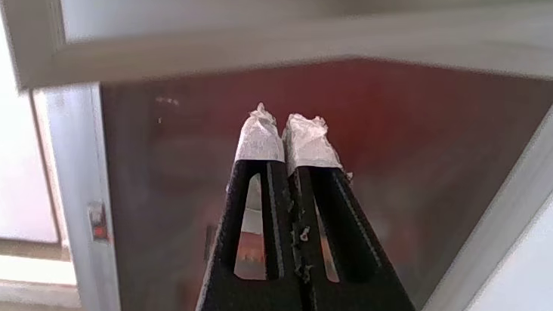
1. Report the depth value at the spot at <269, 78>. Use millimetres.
About 565 millimetres
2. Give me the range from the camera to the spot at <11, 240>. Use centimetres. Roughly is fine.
About 108 centimetres
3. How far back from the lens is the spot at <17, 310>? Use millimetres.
About 1156 millimetres
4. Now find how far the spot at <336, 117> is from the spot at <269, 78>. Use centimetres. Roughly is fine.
About 10 centimetres
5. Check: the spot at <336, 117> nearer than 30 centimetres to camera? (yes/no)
No
